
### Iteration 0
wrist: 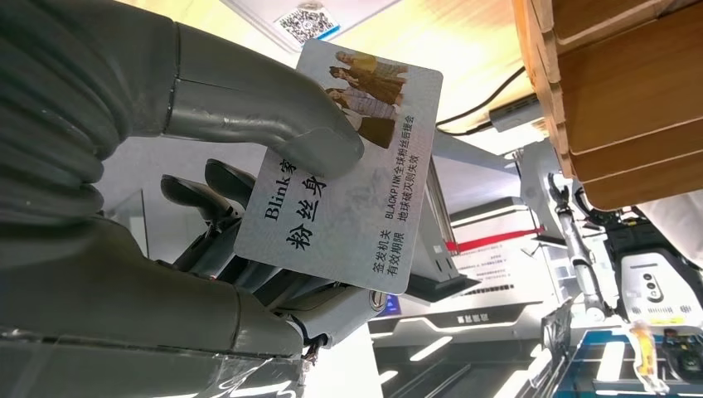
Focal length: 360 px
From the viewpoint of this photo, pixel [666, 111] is 0.161 metres away.

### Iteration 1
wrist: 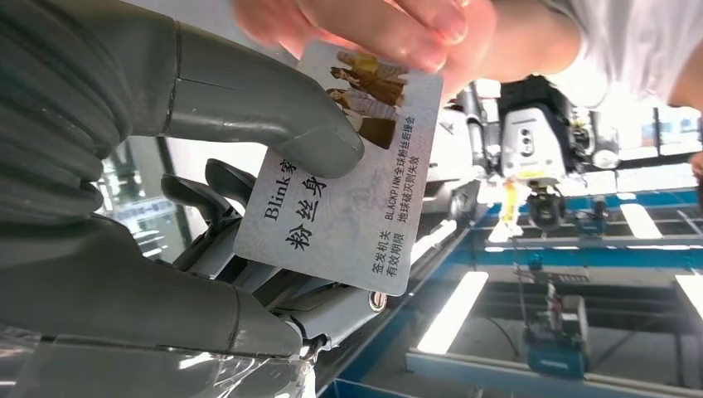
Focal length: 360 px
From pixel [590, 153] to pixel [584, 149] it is 0.035 metres.
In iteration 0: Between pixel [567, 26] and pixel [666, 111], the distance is 0.073 metres.

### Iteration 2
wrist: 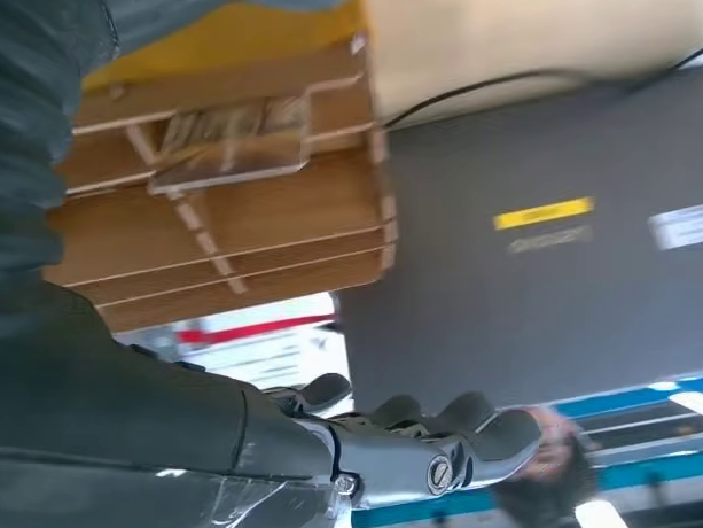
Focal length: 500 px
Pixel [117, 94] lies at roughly 0.222 metres from the camera.
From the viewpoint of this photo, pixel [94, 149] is 0.243 metres away.
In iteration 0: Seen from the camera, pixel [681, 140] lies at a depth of 0.179 metres.
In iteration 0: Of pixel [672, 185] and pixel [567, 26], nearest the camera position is pixel [567, 26].
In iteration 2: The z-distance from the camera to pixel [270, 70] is 0.222 metres.
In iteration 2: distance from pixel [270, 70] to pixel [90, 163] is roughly 0.096 metres
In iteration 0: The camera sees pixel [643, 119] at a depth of 0.165 metres.
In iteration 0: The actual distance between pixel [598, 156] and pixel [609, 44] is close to 0.058 metres.
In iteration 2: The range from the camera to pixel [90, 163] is 0.242 metres.
